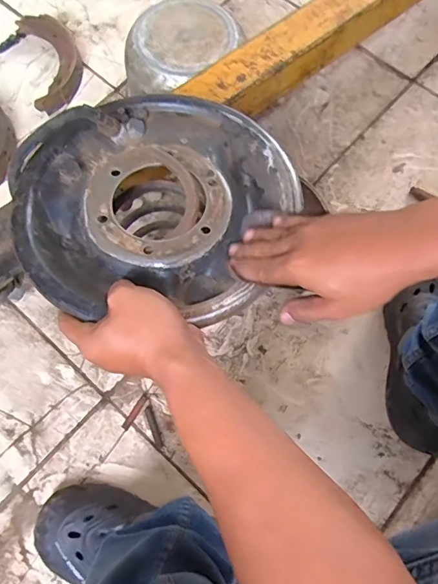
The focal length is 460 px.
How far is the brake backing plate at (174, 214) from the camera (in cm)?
43.6
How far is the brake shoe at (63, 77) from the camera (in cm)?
86.5
